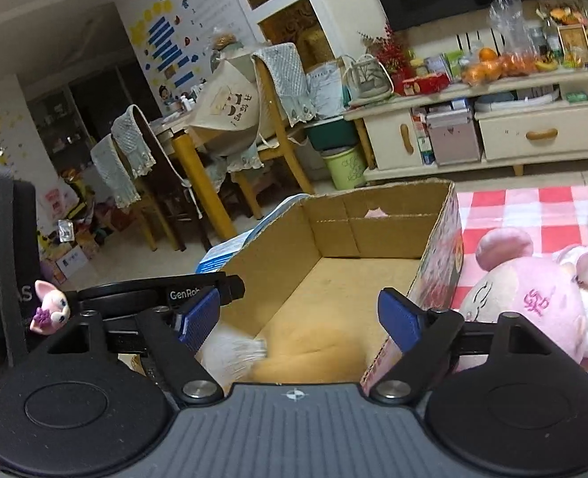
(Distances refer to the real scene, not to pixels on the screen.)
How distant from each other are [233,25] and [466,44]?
4.517ft

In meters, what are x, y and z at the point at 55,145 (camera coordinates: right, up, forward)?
(-2.740, 1.004, 2.952)

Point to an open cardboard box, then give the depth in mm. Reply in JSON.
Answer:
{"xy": [348, 216], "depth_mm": 365}

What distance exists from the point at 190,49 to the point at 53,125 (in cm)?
221.3

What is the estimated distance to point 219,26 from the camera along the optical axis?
1778 millimetres

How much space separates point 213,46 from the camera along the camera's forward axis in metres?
1.625

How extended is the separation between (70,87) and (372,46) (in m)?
3.529

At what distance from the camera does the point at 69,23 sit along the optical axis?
2056mm

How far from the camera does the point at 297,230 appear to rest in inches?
14.96

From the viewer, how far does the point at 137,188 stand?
5.869 ft

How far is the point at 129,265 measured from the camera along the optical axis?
203.2 centimetres

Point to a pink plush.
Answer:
(526, 300)

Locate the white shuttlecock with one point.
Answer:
(232,354)

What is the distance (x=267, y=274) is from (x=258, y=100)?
125.3 centimetres

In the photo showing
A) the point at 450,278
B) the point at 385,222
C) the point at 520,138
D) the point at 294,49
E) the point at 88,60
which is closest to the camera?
the point at 450,278

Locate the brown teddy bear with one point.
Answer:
(312, 354)

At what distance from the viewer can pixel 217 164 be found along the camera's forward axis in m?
1.684

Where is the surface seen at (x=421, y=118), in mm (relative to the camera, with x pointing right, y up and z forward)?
(509, 475, 1188)

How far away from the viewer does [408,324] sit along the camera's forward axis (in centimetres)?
10.6

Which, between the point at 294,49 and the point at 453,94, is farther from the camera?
the point at 294,49

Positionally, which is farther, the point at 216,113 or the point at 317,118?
the point at 317,118
